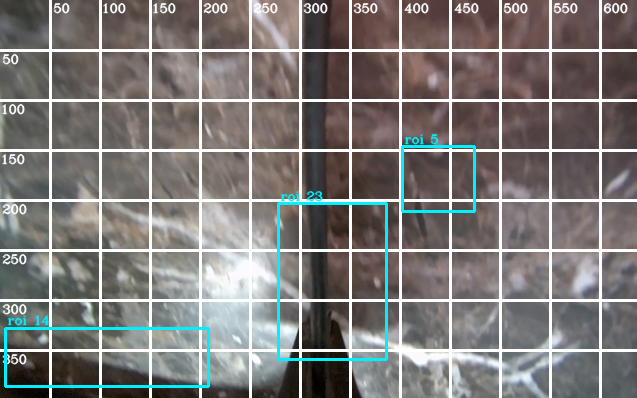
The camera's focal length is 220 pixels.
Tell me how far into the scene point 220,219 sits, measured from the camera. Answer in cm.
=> 8.9 cm
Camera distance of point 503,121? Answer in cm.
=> 7.5 cm
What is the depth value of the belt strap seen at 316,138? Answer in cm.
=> 8.0 cm
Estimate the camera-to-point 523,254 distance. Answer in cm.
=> 8.6 cm
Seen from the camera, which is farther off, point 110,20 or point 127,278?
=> point 127,278
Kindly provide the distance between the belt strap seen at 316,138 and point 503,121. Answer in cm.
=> 6.3 cm
